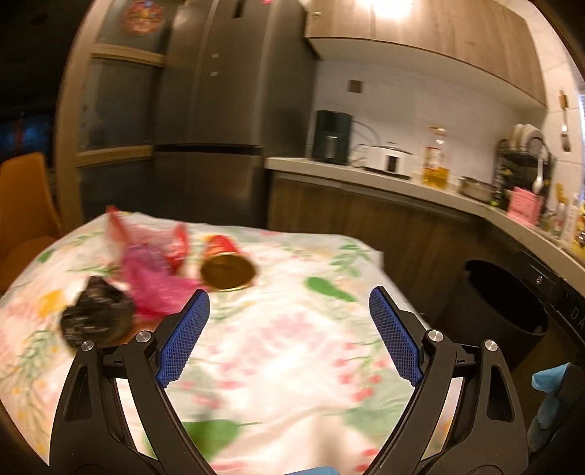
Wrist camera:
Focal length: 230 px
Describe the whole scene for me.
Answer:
A kitchen with a table in front, covered by a white cloth with a pink and green floral pattern. A few crumpled items in black, pink and red sit on the left of the table, and two black gripper fingers reach in from the bottom edge. Behind it are a tall dark fridge, wooden cabinets and a counter with small appliances and a dish rack.
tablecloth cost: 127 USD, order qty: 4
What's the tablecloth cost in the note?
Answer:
127 USD
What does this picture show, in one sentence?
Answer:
A robot gripper's view over a floral-covered table in a kitchen, with a few crumpled items on the table and a counter behind it.
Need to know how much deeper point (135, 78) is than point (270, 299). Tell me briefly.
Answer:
Around 20.3 inches deeper.
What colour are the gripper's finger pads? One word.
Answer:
Blue
